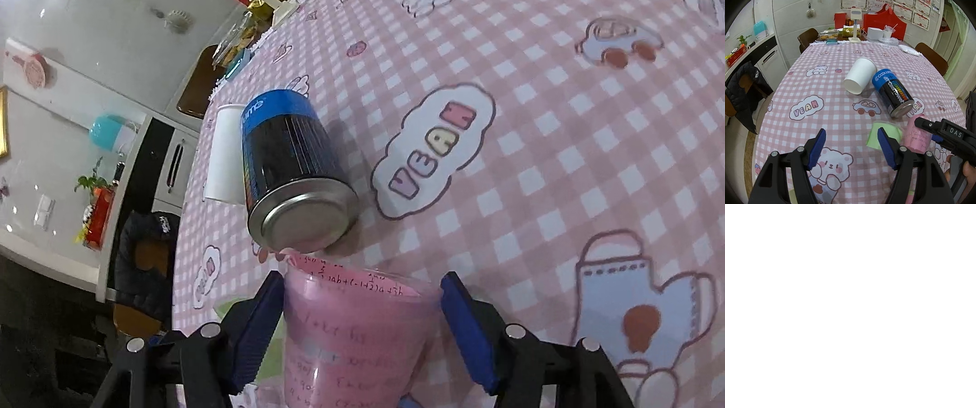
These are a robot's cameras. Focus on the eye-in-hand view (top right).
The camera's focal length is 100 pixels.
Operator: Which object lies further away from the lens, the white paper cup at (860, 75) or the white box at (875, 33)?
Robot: white box
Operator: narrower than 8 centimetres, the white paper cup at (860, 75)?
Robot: yes
